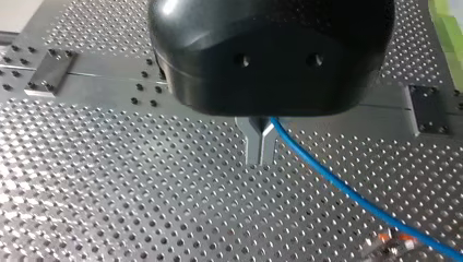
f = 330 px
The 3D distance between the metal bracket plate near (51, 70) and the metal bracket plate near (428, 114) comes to 24 in.
